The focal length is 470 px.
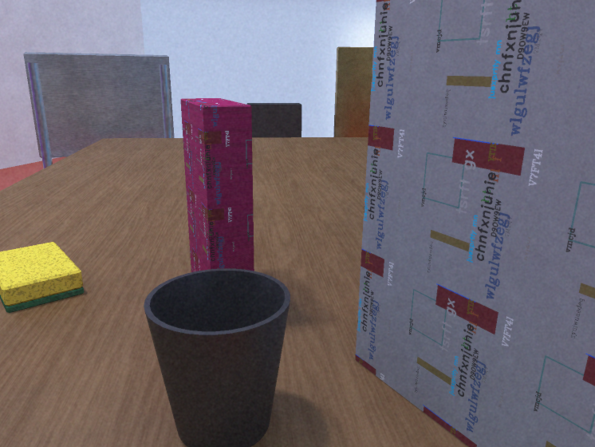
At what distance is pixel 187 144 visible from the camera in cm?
41.5

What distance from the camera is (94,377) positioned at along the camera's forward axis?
1.052ft

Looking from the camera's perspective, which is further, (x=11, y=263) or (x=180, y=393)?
(x=11, y=263)

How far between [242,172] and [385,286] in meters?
0.140

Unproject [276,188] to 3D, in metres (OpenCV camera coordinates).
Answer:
(-0.038, -0.062, 0.842)

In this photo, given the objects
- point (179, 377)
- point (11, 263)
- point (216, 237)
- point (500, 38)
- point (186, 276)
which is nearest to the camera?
point (500, 38)

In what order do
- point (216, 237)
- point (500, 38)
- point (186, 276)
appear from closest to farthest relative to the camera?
1. point (500, 38)
2. point (186, 276)
3. point (216, 237)

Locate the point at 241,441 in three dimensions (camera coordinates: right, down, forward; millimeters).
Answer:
(-31, 119, 257)

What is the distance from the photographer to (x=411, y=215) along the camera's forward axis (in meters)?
0.274

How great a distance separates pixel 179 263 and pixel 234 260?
0.503ft

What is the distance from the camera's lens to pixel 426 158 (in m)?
0.259

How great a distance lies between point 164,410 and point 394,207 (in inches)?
7.39

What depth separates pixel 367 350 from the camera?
0.330 meters

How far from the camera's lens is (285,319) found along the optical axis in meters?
0.253

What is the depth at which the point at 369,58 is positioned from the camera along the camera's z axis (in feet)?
8.025

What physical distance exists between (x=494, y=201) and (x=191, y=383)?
17.3 centimetres

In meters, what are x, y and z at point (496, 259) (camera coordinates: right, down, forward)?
(0.097, 0.018, 0.232)

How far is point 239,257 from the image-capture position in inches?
15.07

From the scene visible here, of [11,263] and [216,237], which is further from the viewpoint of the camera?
[11,263]

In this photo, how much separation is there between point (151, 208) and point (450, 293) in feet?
1.798

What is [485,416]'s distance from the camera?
0.828ft

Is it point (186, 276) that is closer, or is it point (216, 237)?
point (186, 276)

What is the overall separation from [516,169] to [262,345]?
14.6cm
